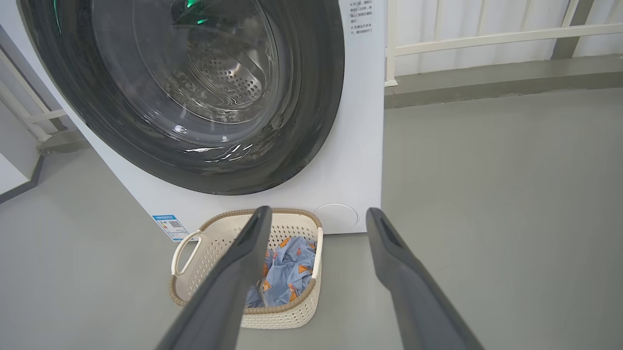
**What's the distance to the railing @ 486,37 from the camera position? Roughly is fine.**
~102 centimeters

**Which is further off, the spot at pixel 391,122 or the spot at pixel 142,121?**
The spot at pixel 391,122

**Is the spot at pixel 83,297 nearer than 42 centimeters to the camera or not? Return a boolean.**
False

